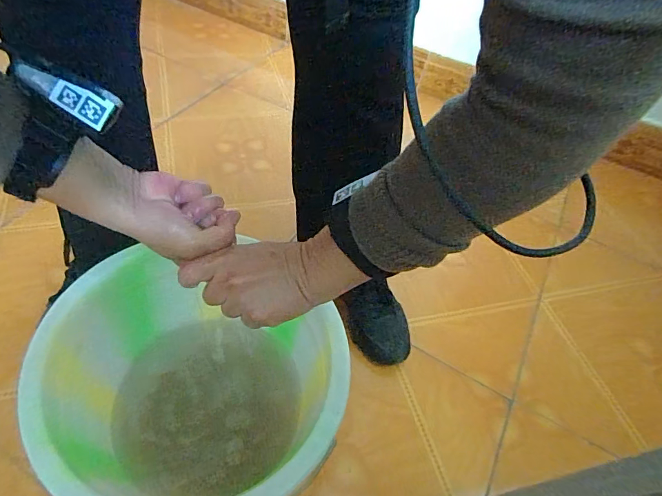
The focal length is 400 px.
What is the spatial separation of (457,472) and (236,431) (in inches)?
13.83

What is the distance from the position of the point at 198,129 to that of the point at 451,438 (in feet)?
2.911

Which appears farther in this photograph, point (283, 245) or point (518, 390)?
point (518, 390)

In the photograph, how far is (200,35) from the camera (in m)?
1.384

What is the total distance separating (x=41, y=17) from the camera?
415 millimetres

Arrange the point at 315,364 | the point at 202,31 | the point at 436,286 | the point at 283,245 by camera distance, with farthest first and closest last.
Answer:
the point at 202,31, the point at 436,286, the point at 315,364, the point at 283,245

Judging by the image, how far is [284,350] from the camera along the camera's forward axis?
1.799 ft

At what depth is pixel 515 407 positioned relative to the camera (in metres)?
0.708

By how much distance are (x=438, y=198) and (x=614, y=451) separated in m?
0.676

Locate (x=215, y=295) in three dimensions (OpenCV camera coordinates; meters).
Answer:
(-0.111, 0.046, 0.368)

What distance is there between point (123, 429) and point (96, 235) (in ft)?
0.959

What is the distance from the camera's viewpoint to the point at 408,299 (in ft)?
2.649

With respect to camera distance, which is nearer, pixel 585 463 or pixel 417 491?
pixel 417 491

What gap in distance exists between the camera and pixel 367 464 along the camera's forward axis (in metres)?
0.600

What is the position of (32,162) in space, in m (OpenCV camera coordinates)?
(-0.213, -0.060, 0.267)

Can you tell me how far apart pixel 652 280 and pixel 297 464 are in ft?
3.191

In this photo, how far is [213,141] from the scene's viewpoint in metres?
1.002

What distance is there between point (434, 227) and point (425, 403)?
0.507 m

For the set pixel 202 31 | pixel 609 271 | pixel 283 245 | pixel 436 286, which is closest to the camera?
pixel 283 245

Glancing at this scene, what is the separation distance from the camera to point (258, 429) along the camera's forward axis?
489 mm

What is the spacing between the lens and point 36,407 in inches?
13.01

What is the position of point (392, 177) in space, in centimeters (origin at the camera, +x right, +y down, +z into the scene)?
(4.0, -4.7, 27.9)
